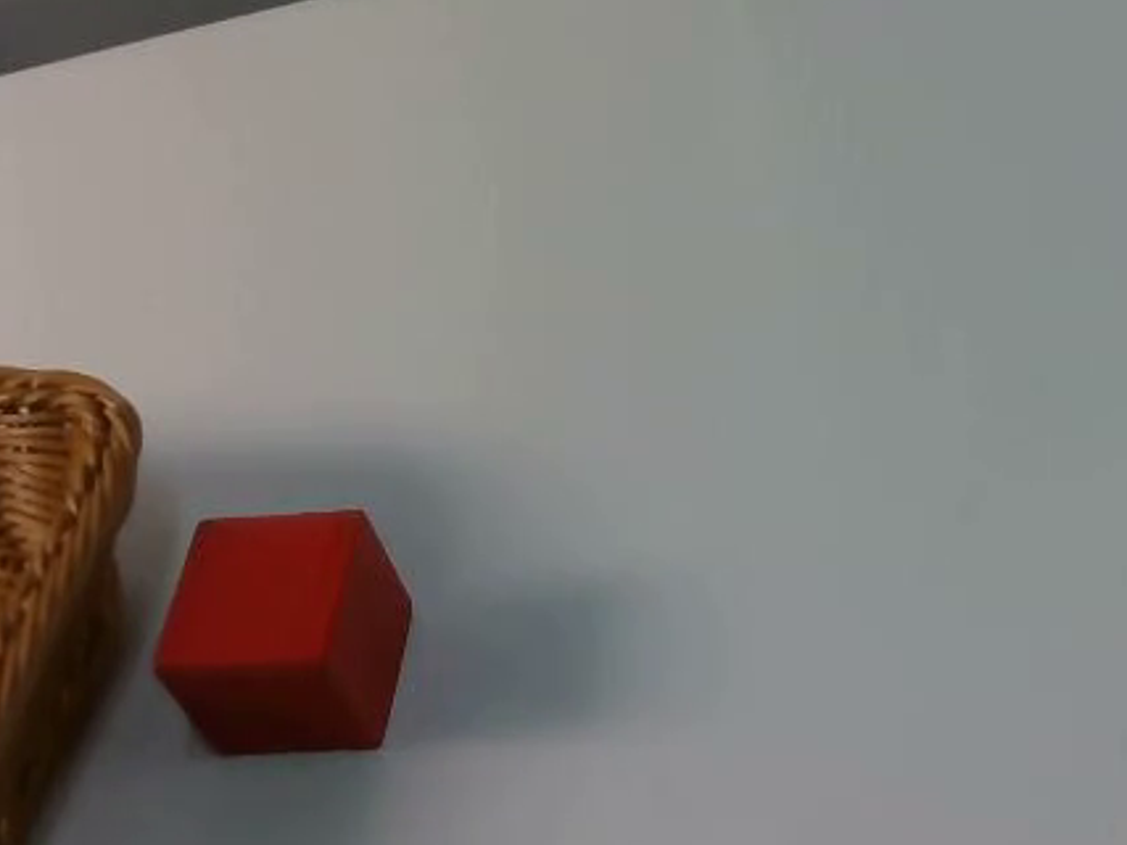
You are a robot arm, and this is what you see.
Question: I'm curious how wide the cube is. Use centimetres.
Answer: 6.9 cm

